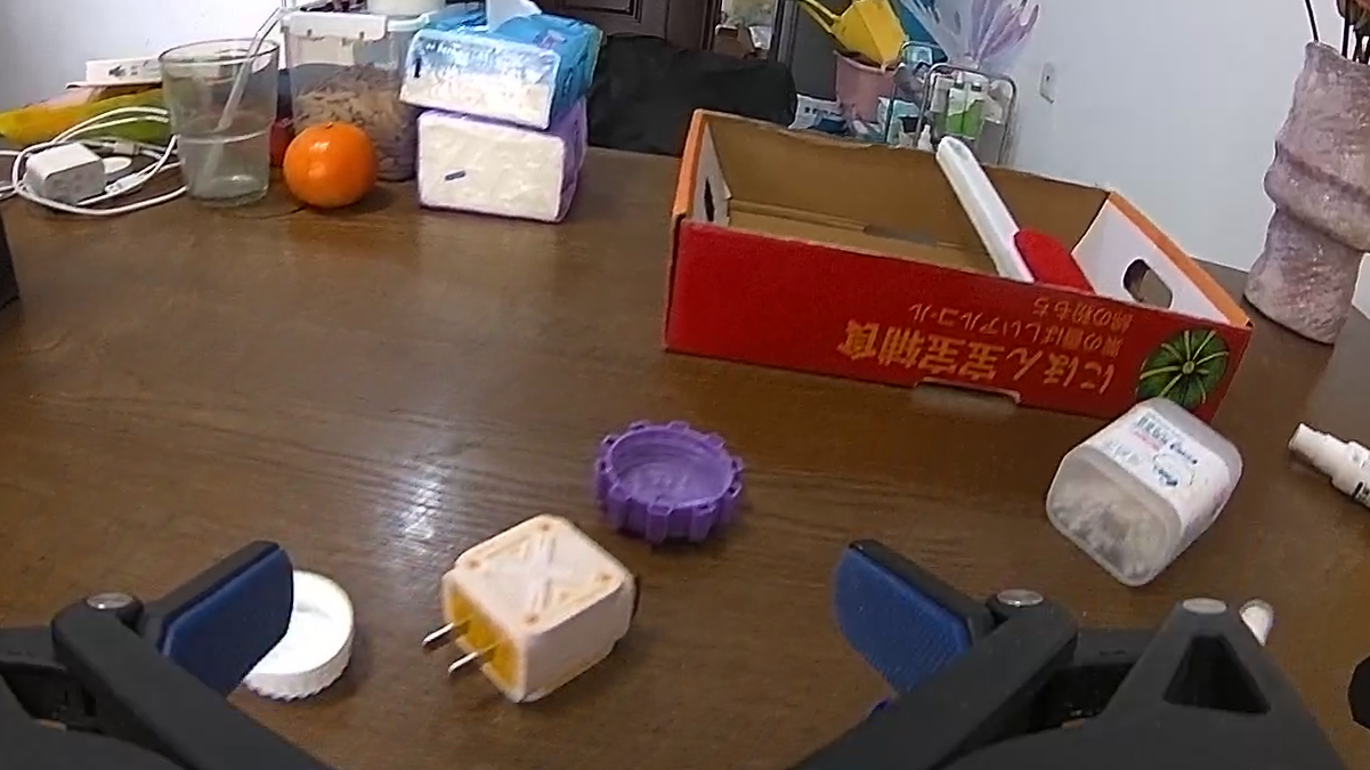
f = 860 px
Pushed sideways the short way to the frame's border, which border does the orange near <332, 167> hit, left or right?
Left.
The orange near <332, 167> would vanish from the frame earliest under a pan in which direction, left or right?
Right.
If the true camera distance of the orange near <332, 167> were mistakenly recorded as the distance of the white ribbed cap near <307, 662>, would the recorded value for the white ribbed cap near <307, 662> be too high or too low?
Too high.
